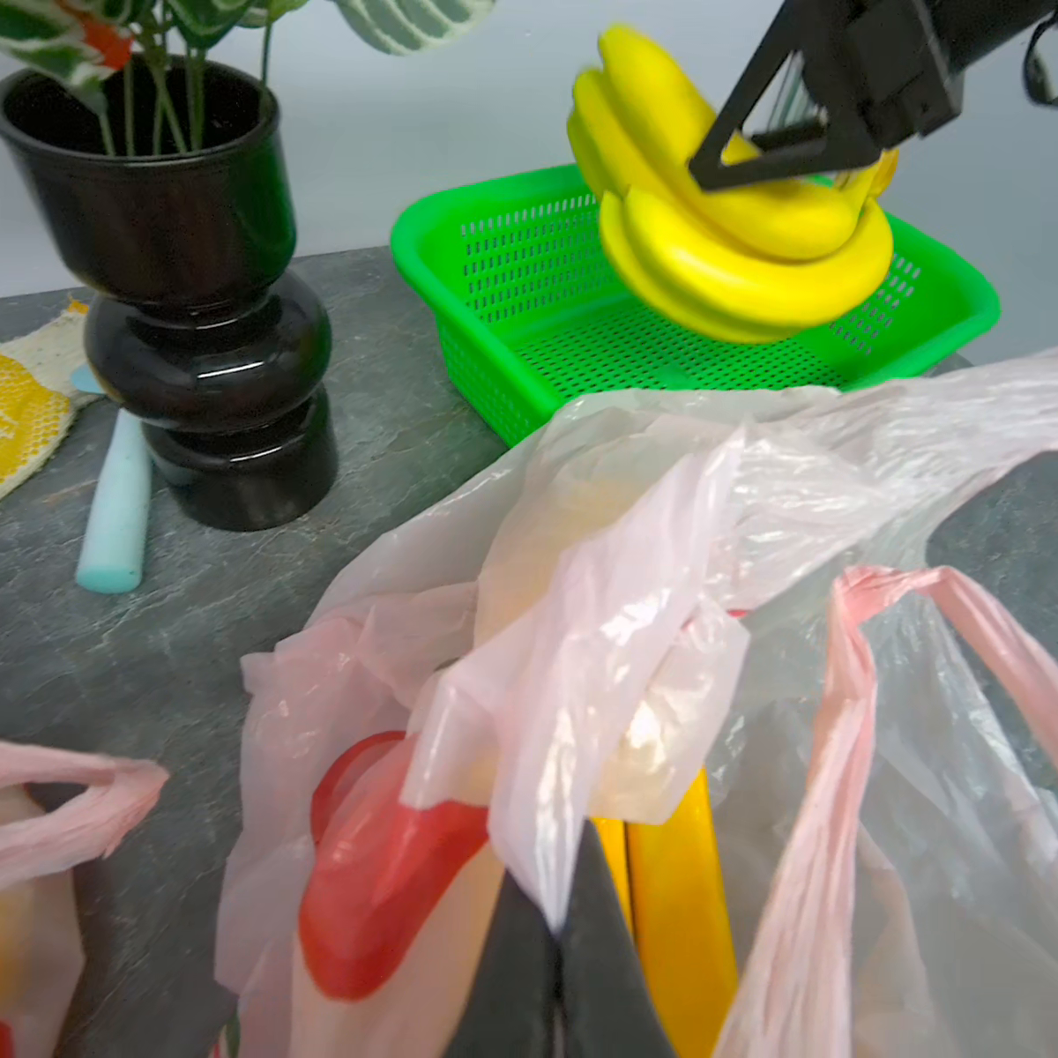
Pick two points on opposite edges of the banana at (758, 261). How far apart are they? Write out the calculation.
True span ≈ 13.3 cm
Edge pixels: (633, 256), (889, 267)
Span in pixels = √((889 − 633)² + (267 − 256)²) = 256 px
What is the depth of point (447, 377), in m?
0.425
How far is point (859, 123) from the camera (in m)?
0.227
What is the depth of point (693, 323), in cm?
29.7
